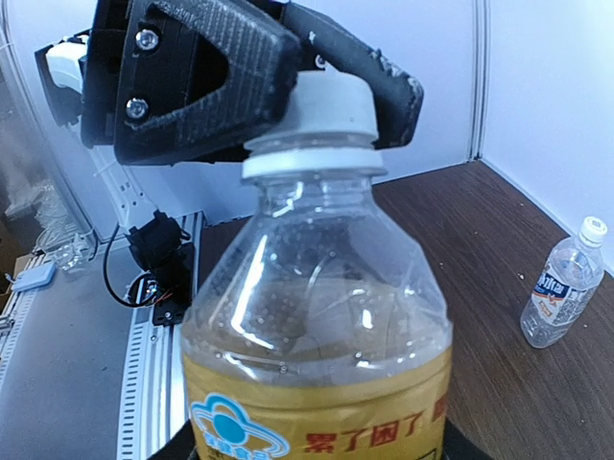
Input: How far apart are pixel (462,130) and pixel (450,143) in real space, point to point?
(1) 2 cm (2) 3 cm (3) 8 cm (4) 5 cm
Output: (4) 5 cm
Input: Pixel (218,251) closer than pixel (339,188)?
(1) Yes (2) No
Output: (2) No
Input: How far away from the viewer does pixel (450,143) sit?
(1) 109 cm (2) 77 cm
Output: (2) 77 cm
